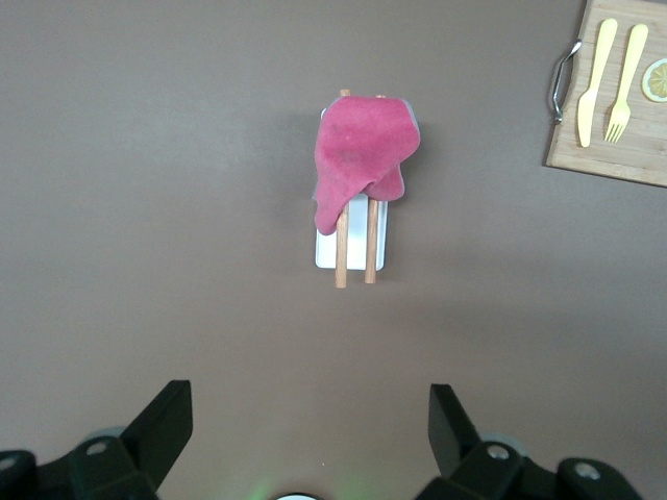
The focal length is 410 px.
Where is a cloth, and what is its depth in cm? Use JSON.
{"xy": [367, 134], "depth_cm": 47.9}
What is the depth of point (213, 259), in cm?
64.4
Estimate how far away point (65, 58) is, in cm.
59.7
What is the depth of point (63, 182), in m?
0.63
